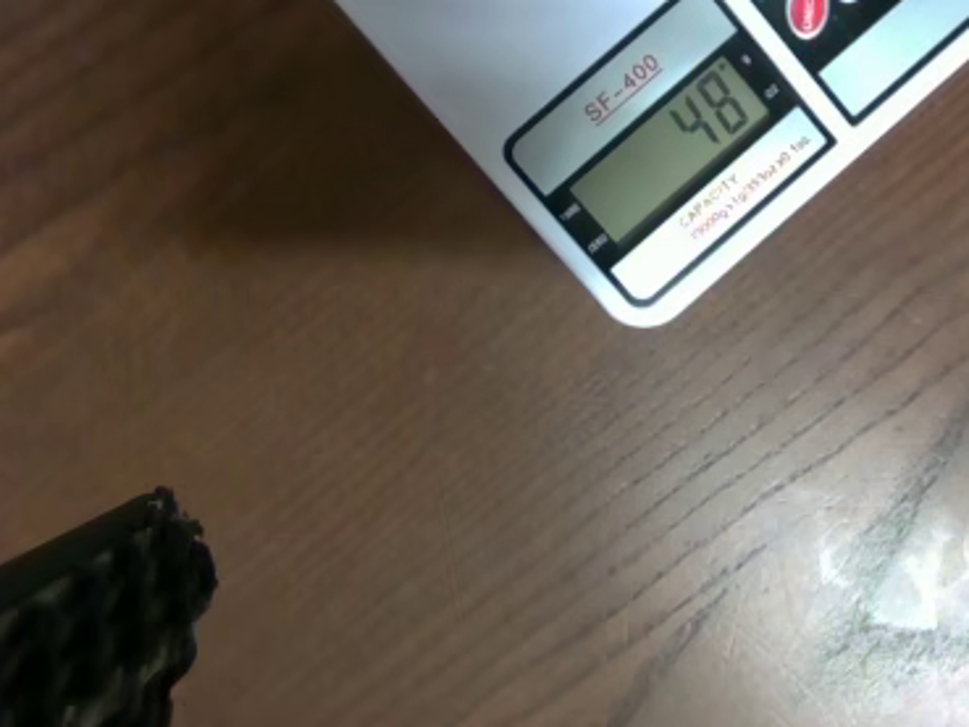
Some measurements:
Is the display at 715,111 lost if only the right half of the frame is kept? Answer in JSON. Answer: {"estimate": "no"}
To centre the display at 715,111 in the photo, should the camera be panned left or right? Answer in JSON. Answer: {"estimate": "right"}
